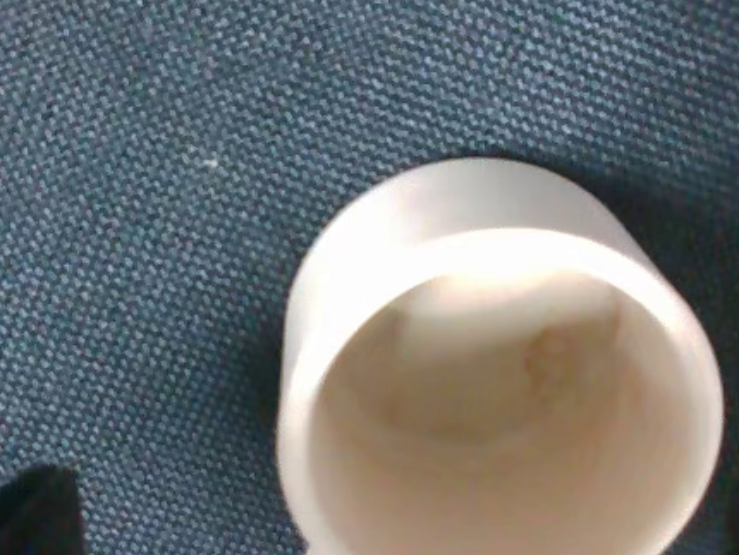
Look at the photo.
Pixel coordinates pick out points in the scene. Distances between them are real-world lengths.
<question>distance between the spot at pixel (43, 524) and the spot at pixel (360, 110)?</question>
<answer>7.2 centimeters</answer>
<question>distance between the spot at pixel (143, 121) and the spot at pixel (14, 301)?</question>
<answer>3.4 centimeters</answer>
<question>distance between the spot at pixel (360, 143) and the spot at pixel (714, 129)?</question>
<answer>5.1 centimeters</answer>
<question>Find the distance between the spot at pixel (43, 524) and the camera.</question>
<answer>10.8 centimeters</answer>
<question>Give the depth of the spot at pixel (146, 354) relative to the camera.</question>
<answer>16.0 centimeters</answer>
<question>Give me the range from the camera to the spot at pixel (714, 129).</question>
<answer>15.2 centimeters</answer>
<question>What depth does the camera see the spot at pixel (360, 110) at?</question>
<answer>14.9 centimeters</answer>
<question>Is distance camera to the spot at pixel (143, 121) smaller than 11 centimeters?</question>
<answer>Nope</answer>
